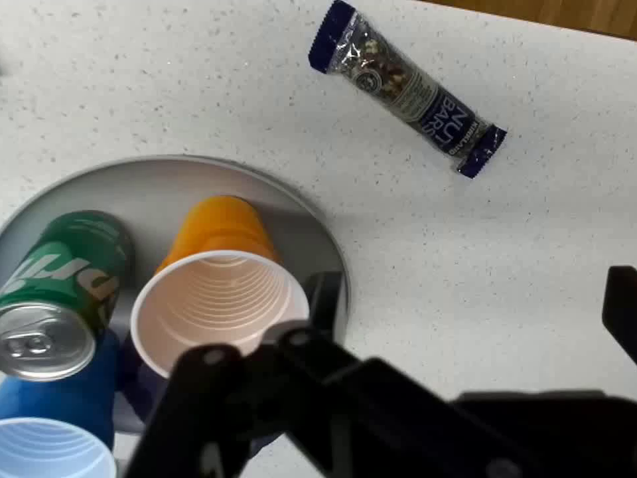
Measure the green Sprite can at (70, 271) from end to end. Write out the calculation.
True span ≈ 11.4 cm
Opposite edges: (18, 376), (100, 212)
Span in the image = √((100 − 18)² + (376 − 212)²) = 183 px
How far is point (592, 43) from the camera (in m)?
0.375
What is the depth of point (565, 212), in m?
0.449
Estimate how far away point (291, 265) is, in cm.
40.2
